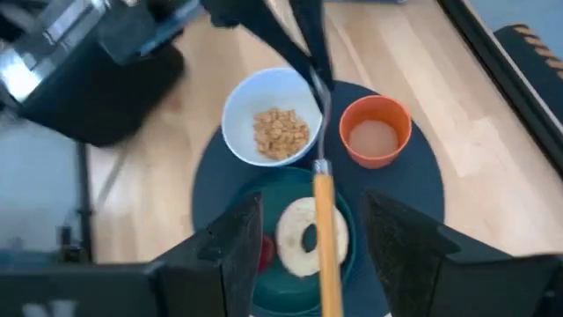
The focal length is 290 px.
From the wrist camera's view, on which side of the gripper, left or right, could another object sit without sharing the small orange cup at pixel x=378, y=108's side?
left
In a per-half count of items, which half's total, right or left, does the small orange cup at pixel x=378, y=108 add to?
right
